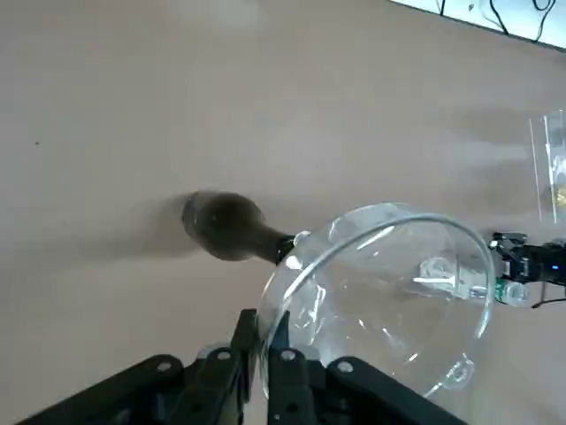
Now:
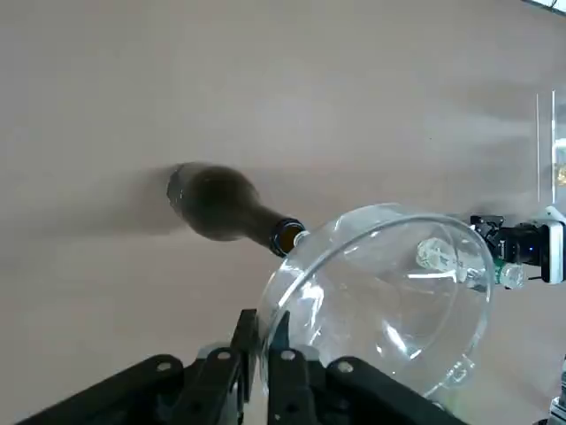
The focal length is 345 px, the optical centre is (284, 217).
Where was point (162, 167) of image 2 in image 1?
[177, 195]
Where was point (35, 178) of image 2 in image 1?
[64, 207]
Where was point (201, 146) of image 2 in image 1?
[212, 175]
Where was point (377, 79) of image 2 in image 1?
[374, 110]
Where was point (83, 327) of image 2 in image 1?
[102, 346]
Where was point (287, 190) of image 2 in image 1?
[293, 215]
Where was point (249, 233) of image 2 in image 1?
[258, 250]
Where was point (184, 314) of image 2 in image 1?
[196, 335]
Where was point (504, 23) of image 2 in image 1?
[492, 57]
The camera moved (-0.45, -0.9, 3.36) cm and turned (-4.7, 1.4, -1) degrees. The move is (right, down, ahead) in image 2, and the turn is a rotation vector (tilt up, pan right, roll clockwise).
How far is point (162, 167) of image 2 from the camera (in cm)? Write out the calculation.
Match in image 1: (177, 195)
Lens distortion: small
Without the rotation = (177, 195) rotated by (4.7, -1.4, 1) degrees = (167, 164)
Disparity in x = 167 − 162 = 5 px, too small to triangulate
Depth ≈ 47.6 cm
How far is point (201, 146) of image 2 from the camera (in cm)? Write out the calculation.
Match in image 1: (212, 175)
Lens distortion: small
Without the rotation = (212, 175) rotated by (4.7, -1.4, 1) degrees = (203, 144)
Disparity in x = 203 − 201 = 2 px, too small to triangulate
Depth ≈ 49.4 cm
